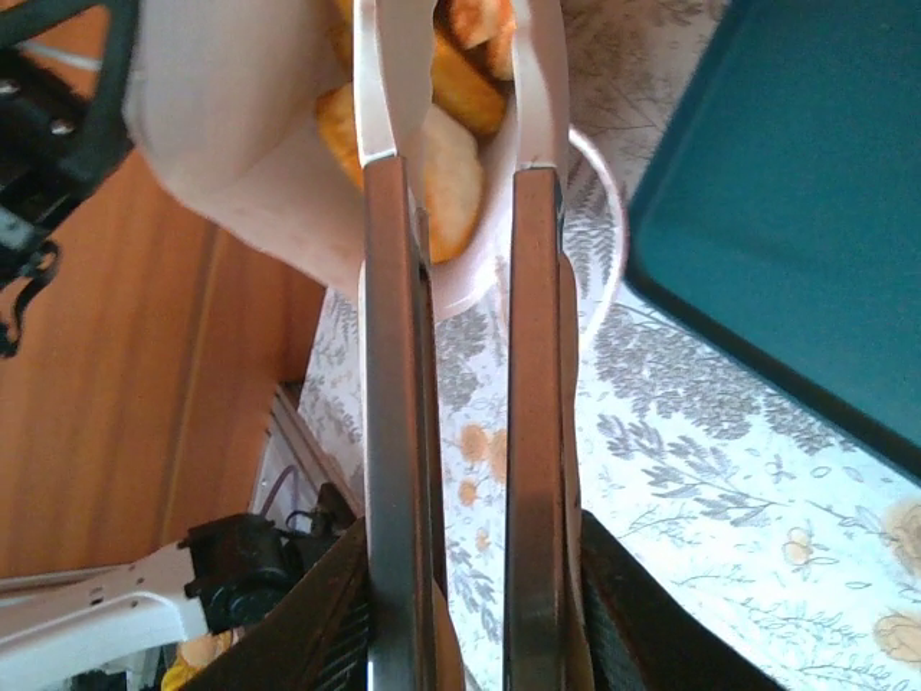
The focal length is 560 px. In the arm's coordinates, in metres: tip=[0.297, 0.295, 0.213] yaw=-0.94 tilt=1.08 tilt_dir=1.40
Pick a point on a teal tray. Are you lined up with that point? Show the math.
Teal tray: at (774, 209)
Going straight down, the gripper lands at: (890, 498)
Gap right in the picture: about -0.021 m
Gap up in the picture: about 0.128 m
Picture right, in the arm's axes = (cos(yaw), sin(yaw)) = (cos(-0.94), sin(-0.94)) = (0.590, -0.808)
Picture up, in the arm's axes = (-sin(yaw), cos(yaw)) = (0.808, 0.590)
Move = gap right * picture right + gap up * picture up = -0.021 * (0.590, -0.808) + 0.128 * (0.808, 0.590) = (0.091, 0.092) m
New position = tip + move = (0.297, 0.295) + (0.091, 0.092) = (0.388, 0.387) m
Distance to move = sqrt(0.091^2 + 0.092^2) = 0.129 m
Lined up (within 0.02 m)? 0.129 >= 0.02, so no
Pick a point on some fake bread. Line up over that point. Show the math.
Fake bread: at (455, 176)
Going straight down, the gripper lands at: (890, 498)
Gap right in the picture: about -0.138 m
Gap up in the picture: about 0.166 m
Picture right, in the arm's axes = (cos(yaw), sin(yaw)) = (cos(-0.94), sin(-0.94)) = (0.590, -0.808)
Picture up, in the arm's axes = (-sin(yaw), cos(yaw)) = (0.808, 0.590)
Move = gap right * picture right + gap up * picture up = -0.138 * (0.590, -0.808) + 0.166 * (0.808, 0.590) = (0.053, 0.209) m
New position = tip + move = (0.297, 0.295) + (0.053, 0.209) = (0.350, 0.504) m
Distance to move = sqrt(0.053^2 + 0.209^2) = 0.216 m
Lined up already (within 0.02 m)? 0.216 >= 0.02, so no
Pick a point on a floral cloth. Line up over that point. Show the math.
Floral cloth: at (782, 533)
Going straight down, the gripper lands at: (890, 498)
Gap right in the picture: about -0.042 m
Gap up in the picture: about -0.015 m
Picture right, in the arm's axes = (cos(yaw), sin(yaw)) = (cos(-0.94), sin(-0.94)) = (0.590, -0.808)
Picture up, in the arm's axes = (-sin(yaw), cos(yaw)) = (0.808, 0.590)
Move = gap right * picture right + gap up * picture up = -0.042 * (0.590, -0.808) + (-0.015) * (0.808, 0.590) = (-0.037, 0.025) m
New position = tip + move = (0.297, 0.295) + (-0.037, 0.025) = (0.260, 0.320) m
Distance to move = sqrt((-0.037)^2 + 0.025^2) = 0.045 m
Lined up already (within 0.02 m)? 0.045 >= 0.02, so no
